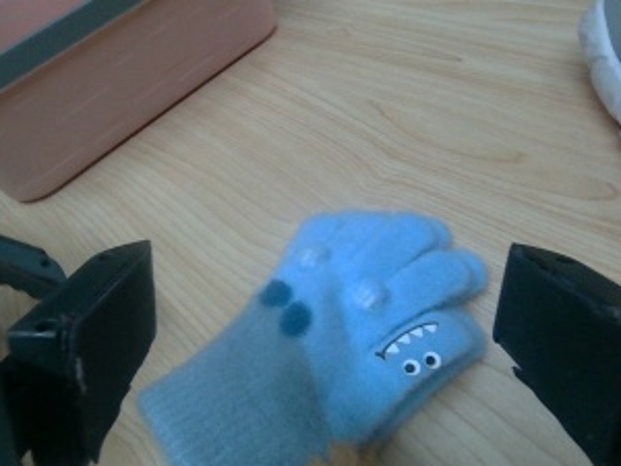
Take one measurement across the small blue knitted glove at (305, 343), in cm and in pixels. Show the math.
True span ≈ 6.8 cm
Endpoints: (261, 292), (386, 436)
Span in pixels = √((386 − 261)² + (436 − 292)²) = 191 px
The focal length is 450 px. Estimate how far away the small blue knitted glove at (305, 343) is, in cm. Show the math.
Distance = focal length × true span ÷ span in pixels = 450 × 6.8 ÷ 191 = 16.0 cm
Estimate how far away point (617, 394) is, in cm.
6.6
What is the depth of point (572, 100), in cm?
22.8
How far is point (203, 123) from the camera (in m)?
0.308
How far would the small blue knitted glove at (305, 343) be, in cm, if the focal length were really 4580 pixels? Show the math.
Distance = focal length × true span ÷ span in pixels = 4580 × 6.8 ÷ 191 = 163.1 cm
